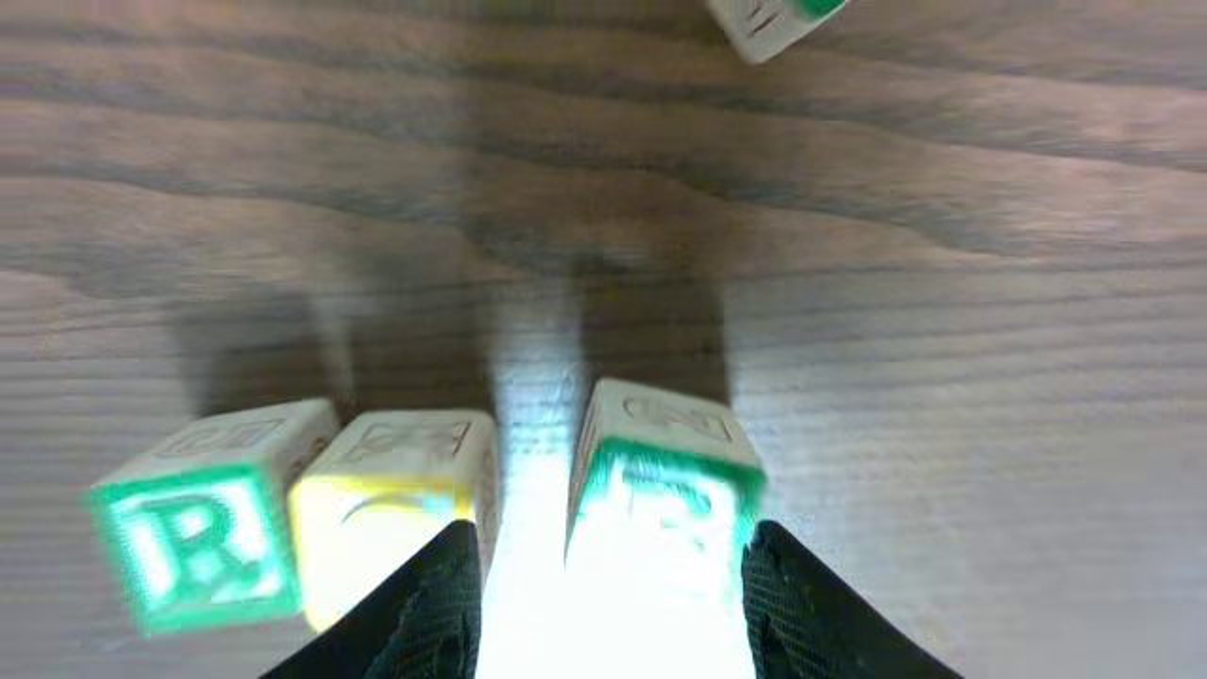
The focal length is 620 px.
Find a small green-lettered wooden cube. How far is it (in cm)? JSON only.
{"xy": [668, 480], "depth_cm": 10.4}
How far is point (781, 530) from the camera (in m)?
0.088
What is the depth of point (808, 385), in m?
0.133
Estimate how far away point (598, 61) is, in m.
0.115
